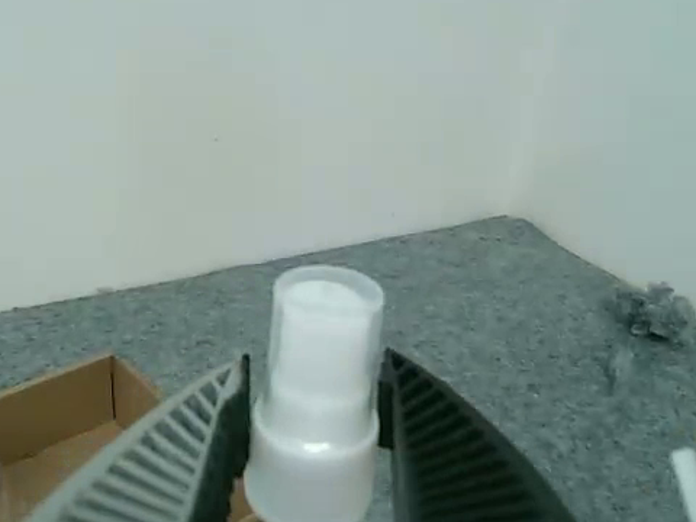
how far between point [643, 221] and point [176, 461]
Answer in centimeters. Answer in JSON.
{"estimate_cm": 78.4}
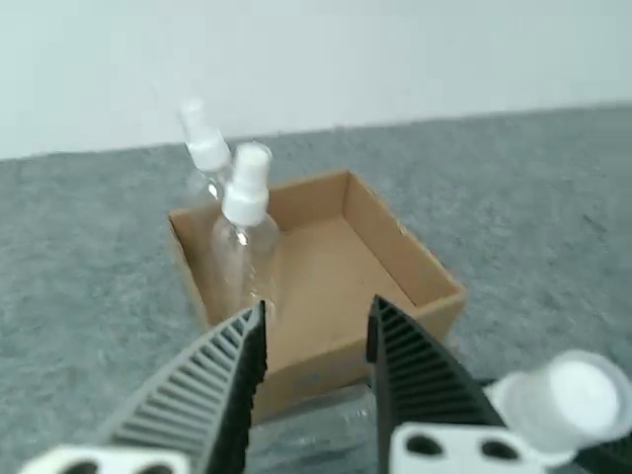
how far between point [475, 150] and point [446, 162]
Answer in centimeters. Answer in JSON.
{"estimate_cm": 4.8}
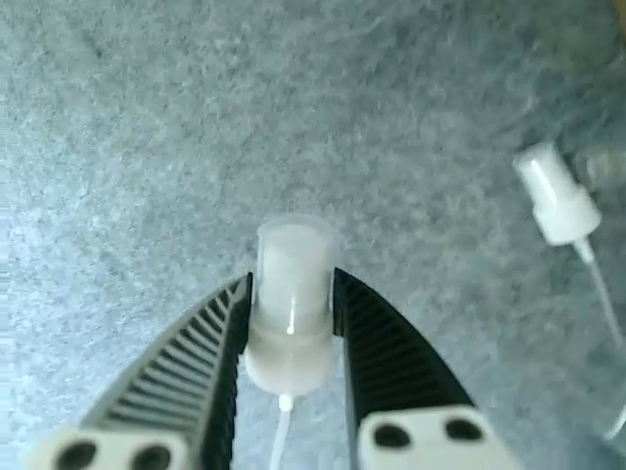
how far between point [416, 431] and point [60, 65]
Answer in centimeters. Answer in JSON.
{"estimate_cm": 28.5}
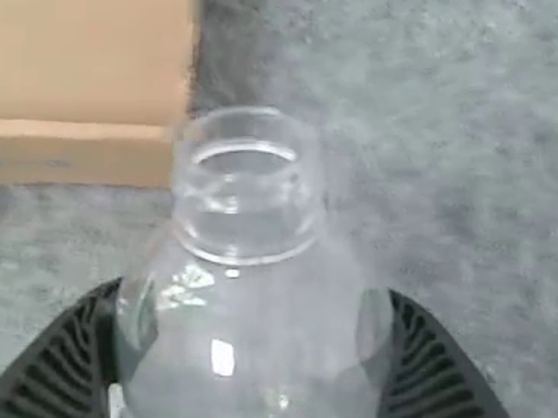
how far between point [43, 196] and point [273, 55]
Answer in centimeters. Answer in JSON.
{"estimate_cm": 10.0}
